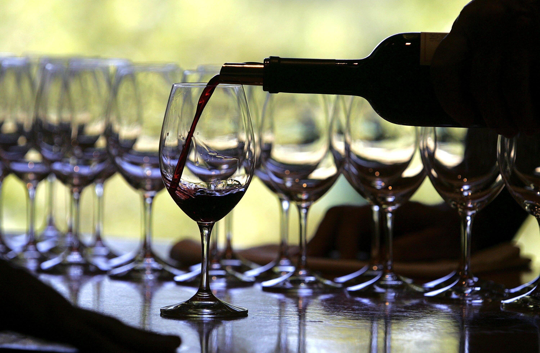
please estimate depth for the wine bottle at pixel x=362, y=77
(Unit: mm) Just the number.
919
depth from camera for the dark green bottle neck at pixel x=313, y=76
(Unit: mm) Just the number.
895
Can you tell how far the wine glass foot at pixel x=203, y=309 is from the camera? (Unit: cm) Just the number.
86.3
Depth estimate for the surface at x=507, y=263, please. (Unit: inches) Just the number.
44.3
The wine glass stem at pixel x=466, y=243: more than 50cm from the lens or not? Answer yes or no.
Yes.
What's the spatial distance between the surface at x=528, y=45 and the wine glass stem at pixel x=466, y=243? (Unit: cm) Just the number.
19.9
